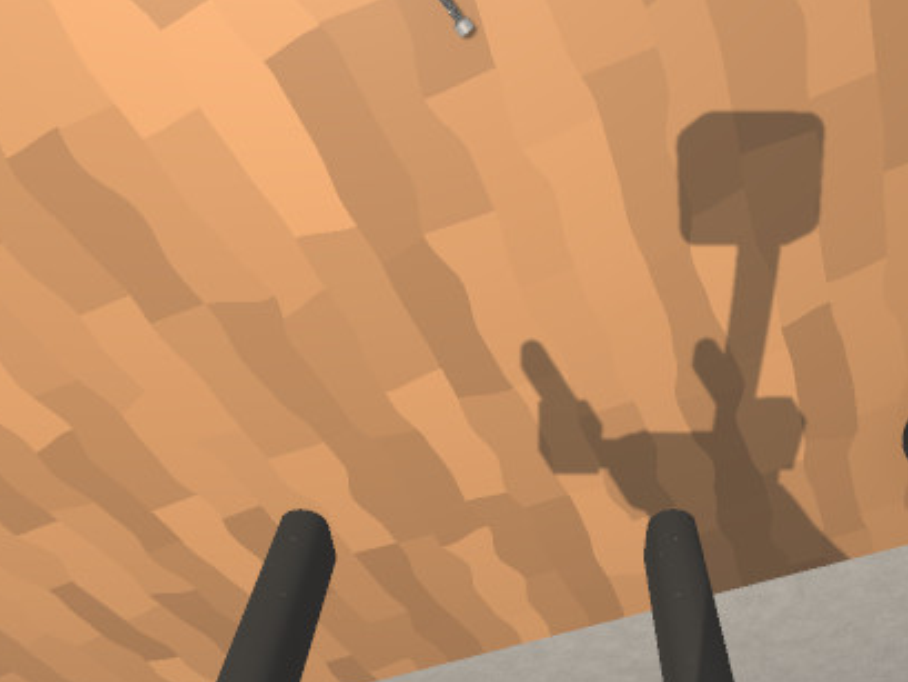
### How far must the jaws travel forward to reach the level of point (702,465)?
Along where the gripper points, the separation between its tips and point (702,465) is 185 mm.

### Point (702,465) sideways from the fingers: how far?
The left/right displacement of point (702,465) relative to the tool tip is 103 mm to the right.

